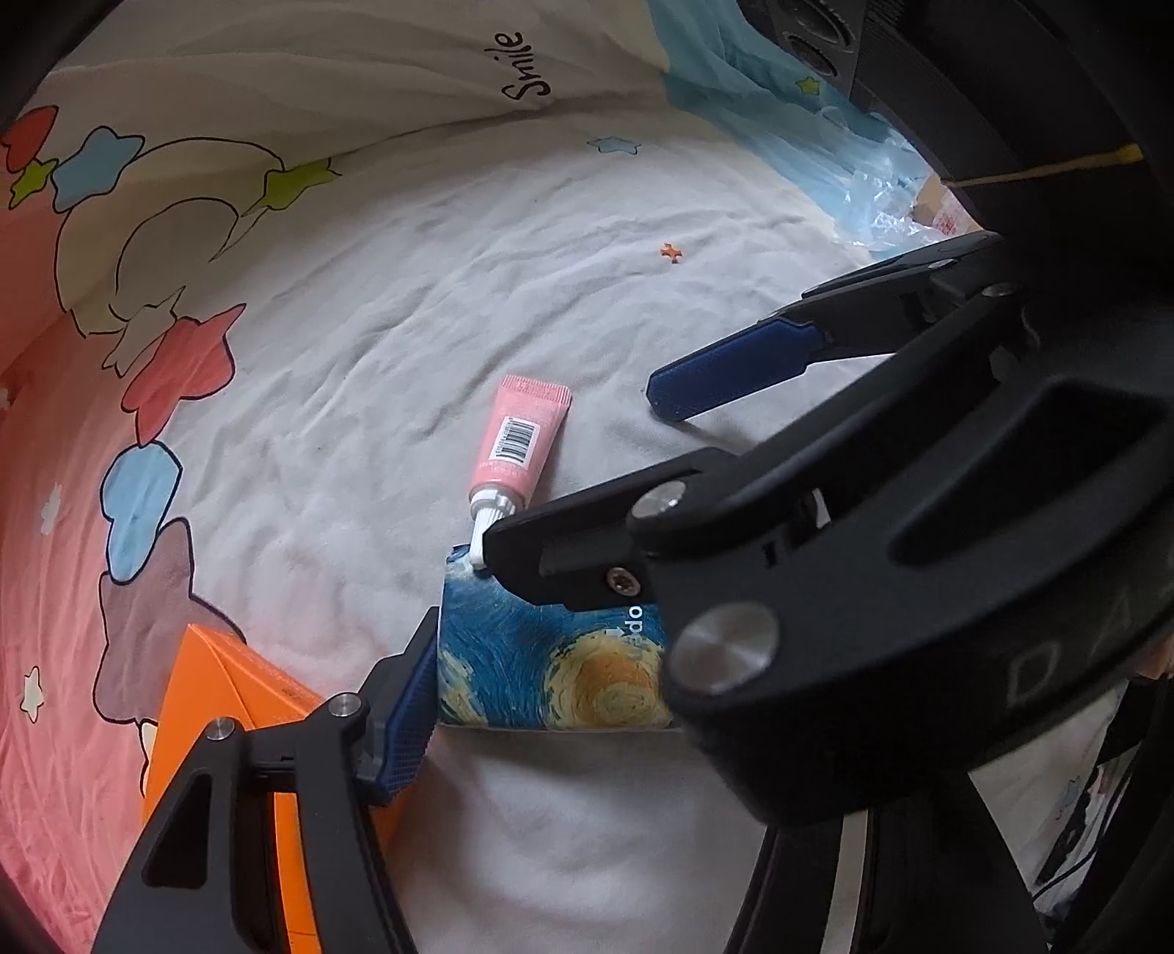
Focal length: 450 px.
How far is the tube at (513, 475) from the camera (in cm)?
13.6
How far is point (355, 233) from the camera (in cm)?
17.9
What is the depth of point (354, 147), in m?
0.200
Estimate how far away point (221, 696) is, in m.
0.087
